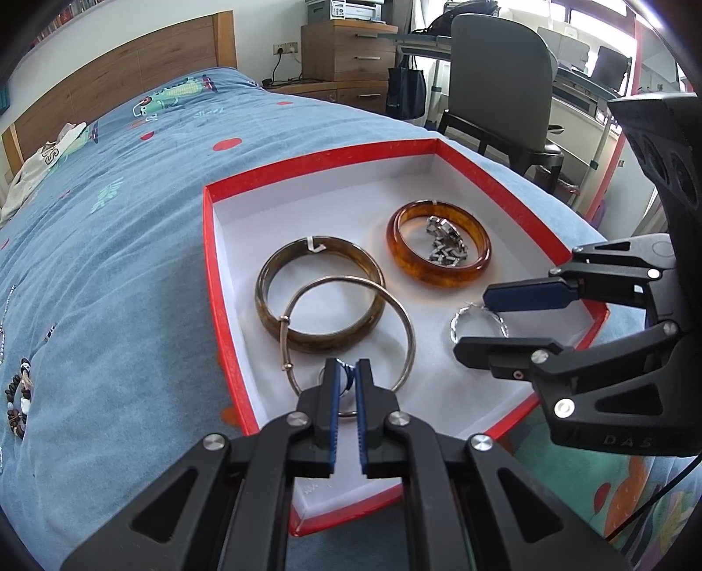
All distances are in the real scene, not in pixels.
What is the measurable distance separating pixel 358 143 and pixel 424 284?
21.7 centimetres

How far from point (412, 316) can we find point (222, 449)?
0.115 meters

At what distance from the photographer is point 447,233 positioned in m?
0.168

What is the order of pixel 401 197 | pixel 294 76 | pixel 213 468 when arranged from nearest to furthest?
pixel 213 468 → pixel 401 197 → pixel 294 76

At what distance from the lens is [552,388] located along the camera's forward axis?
0.238ft

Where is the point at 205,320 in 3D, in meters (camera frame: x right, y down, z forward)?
(-0.080, 0.014, 0.136)

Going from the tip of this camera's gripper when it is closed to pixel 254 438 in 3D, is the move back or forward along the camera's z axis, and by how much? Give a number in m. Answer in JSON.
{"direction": "back", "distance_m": 0.059}

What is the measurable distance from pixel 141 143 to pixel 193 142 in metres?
0.228

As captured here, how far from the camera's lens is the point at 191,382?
113 mm

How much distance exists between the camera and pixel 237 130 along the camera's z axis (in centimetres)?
36.1

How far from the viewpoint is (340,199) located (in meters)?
0.206

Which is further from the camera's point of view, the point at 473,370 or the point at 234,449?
the point at 473,370

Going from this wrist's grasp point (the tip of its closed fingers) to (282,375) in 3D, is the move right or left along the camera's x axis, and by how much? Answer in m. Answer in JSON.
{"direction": "left", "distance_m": 0.031}

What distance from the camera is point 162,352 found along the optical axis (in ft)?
0.395

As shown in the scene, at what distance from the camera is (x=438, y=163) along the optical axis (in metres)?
0.215

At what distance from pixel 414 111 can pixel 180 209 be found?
1.615m

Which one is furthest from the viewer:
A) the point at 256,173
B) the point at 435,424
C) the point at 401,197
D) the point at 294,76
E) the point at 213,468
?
the point at 294,76

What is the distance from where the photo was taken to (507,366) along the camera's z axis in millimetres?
97

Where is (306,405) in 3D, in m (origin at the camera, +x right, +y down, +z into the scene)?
(-0.014, 0.039, 0.088)

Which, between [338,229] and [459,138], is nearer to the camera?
[338,229]

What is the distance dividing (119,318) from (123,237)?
0.102 meters

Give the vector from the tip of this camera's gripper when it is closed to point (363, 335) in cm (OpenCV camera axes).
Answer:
(0.9, -1.4, 0.5)

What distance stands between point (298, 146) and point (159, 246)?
19.2 centimetres

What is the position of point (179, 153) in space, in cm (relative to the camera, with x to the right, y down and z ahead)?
(-26.1, -22.1, 31.5)

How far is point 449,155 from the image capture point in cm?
20.0

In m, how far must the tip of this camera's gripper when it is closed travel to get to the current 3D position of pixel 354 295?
0.040

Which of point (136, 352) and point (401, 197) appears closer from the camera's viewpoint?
point (136, 352)
